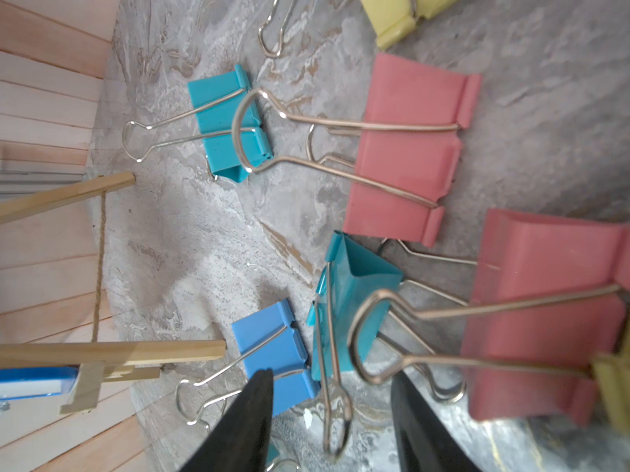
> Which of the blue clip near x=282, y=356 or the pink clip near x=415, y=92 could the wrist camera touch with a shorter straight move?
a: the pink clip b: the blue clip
a
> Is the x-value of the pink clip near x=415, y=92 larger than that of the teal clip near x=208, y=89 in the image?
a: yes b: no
a
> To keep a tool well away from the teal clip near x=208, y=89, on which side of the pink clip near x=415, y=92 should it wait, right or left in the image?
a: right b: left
a
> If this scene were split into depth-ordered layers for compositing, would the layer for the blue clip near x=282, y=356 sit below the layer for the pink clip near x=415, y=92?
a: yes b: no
a
